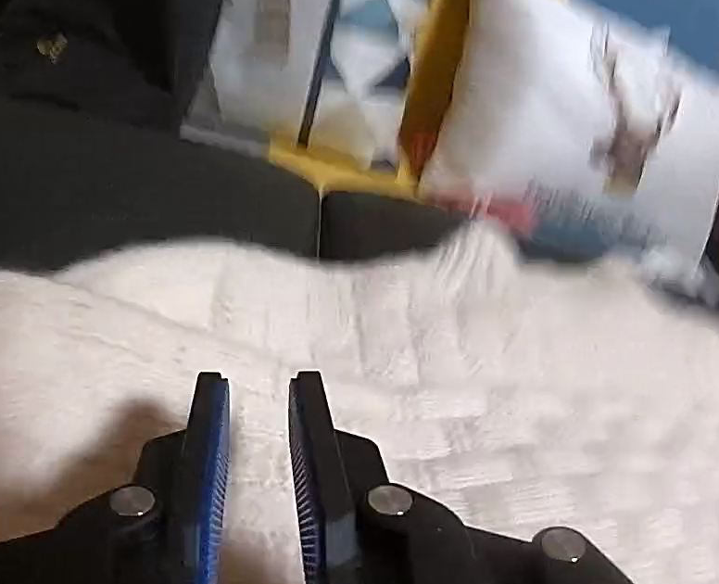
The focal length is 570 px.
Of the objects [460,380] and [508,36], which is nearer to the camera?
[460,380]

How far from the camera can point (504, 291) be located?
0.25m

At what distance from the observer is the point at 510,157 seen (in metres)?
0.63

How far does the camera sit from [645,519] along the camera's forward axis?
0.19 m

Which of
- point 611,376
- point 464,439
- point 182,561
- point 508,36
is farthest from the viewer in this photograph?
point 508,36

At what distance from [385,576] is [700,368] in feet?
0.89

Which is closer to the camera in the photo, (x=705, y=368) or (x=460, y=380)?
(x=460, y=380)

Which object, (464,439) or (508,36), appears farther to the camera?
(508,36)

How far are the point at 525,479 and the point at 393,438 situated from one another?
4.9 cm

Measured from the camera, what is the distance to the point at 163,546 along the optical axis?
72mm

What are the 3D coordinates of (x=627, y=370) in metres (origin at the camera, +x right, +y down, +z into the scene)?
(0.126, 0.038, 0.244)

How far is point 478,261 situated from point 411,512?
0.19 metres

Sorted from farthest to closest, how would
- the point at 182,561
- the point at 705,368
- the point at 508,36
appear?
the point at 508,36 > the point at 705,368 > the point at 182,561

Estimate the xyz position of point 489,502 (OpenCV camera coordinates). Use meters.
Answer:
(0.043, 0.067, 0.171)

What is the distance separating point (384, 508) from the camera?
0.08m

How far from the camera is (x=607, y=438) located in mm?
210

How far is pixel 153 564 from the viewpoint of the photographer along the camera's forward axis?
69 mm

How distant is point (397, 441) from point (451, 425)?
0.076ft

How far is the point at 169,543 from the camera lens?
0.07 m

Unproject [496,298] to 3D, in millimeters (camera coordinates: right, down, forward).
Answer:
(59, 4, 243)

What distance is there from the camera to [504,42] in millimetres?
573

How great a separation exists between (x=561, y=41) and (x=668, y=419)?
47.9cm

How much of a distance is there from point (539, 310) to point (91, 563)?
0.722 feet
